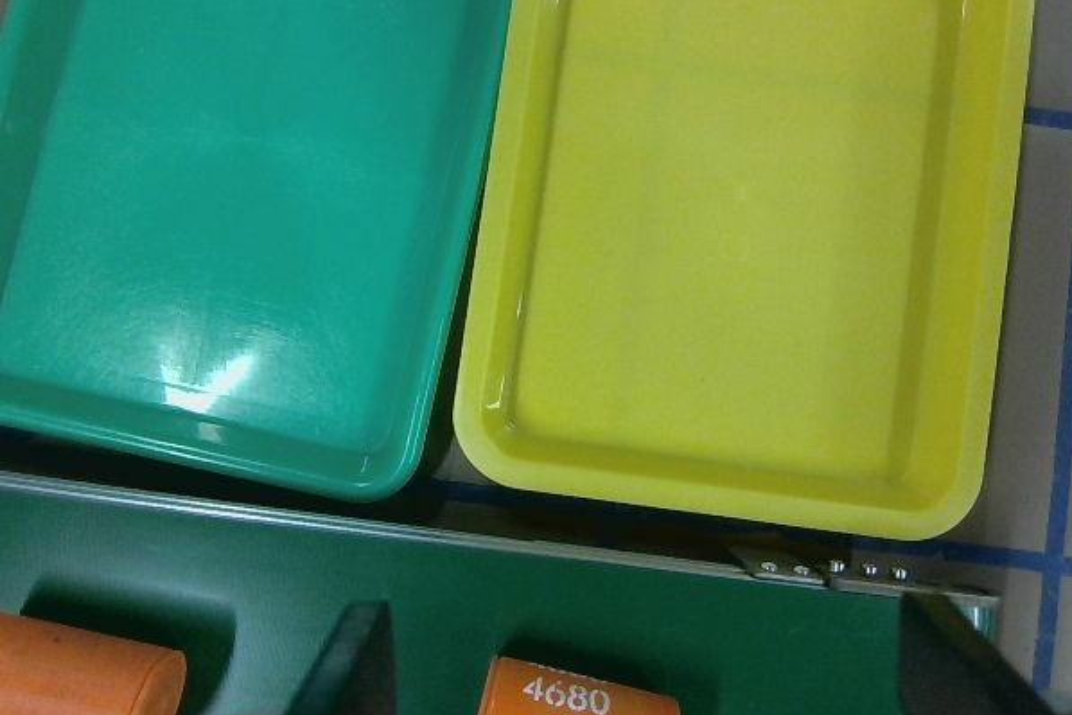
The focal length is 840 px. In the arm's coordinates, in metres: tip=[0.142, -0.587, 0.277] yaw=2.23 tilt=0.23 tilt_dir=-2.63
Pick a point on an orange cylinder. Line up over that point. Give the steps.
Orange cylinder: at (536, 705)
Going straight down, the gripper lands at: (590, 493)
Error right in the image ≈ -0.027 m
Error up in the image ≈ -0.080 m
Image right, in the arm's axes = (cos(yaw), sin(yaw)) = (cos(2.23), sin(2.23)) = (-0.612, 0.790)
Image up, in the arm's axes = (-sin(yaw), cos(yaw)) = (-0.790, -0.612)
Move = error right × image right + error up × image up = -0.027 × (-0.612, 0.790) + (-0.080) × (-0.790, -0.612) = (0.080, 0.028) m
New position = tip + move = (0.142, -0.587) + (0.080, 0.028) = (0.222, -0.559) m
Distance to move = √(0.080² + 0.028²) = 0.085 m
Lined up before the move (within 0.02 m)? 0.085 ≥ 0.02, so no
